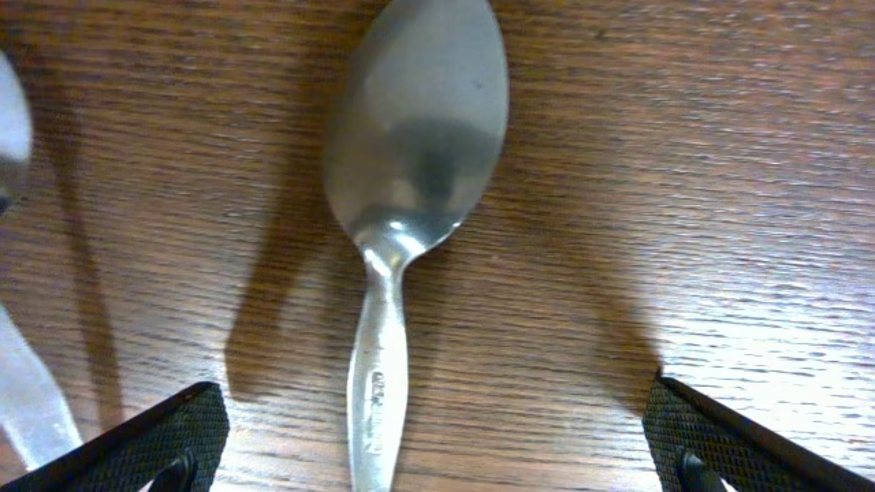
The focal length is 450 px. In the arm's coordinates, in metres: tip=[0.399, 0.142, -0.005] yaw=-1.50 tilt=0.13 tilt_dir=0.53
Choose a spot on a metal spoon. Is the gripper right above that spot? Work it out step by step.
Metal spoon: at (420, 118)
Spot straight below the gripper: (435, 391)
Gap right in the picture ≈ -0.003 m
Gap up in the picture ≈ 0.059 m
Picture right, in the arm's axes = (cos(yaw), sin(yaw)) = (cos(-1.50), sin(-1.50)) = (0.071, -0.997)
Picture up, in the arm's axes = (-sin(yaw), cos(yaw)) = (0.997, 0.071)
Move = gap right * picture right + gap up * picture up = -0.003 * (0.071, -0.997) + 0.059 * (0.997, 0.071) = (0.059, 0.007) m
Goal = tip + move = (0.399, 0.142) + (0.059, 0.007) = (0.458, 0.149) m
Length of the move = sqrt(0.059^2 + 0.007^2) = 0.059 m
Lined up (within 0.02 m)? 0.059 >= 0.02, so no
